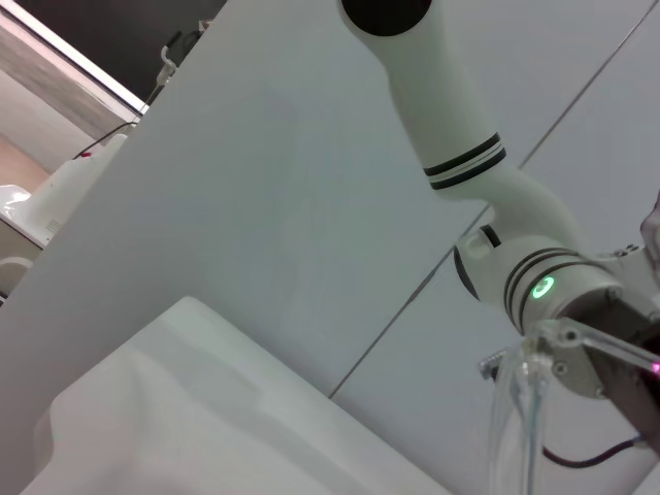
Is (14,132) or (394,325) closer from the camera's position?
(394,325)

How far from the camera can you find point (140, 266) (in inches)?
29.34

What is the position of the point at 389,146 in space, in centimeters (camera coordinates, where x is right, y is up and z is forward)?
(6.0, 11.7, 71.4)

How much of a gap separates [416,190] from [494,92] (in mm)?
137

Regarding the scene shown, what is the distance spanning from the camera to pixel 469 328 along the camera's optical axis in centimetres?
75.1

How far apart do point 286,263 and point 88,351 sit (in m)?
0.265

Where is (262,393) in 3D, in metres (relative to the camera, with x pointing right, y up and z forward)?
(-0.073, -0.141, 0.611)

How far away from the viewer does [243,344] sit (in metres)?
0.705

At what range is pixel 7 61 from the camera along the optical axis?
13.766 feet

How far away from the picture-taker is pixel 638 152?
0.706m

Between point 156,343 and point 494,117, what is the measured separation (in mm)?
438

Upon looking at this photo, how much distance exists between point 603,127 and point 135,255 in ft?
1.824

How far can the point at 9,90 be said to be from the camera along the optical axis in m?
3.935

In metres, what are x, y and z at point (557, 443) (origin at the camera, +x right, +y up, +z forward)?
(0.271, -0.240, 0.776)

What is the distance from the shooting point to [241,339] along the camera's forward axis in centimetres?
71.9

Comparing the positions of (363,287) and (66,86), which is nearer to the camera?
(363,287)

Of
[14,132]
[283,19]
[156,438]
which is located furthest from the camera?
[14,132]

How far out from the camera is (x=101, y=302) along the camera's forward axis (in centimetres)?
75.3

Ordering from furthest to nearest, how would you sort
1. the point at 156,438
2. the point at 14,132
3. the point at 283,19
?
the point at 14,132
the point at 283,19
the point at 156,438

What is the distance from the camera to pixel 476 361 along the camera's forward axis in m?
0.757

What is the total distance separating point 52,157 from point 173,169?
3546 millimetres

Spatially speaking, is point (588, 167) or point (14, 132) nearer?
point (588, 167)

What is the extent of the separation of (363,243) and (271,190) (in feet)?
0.409
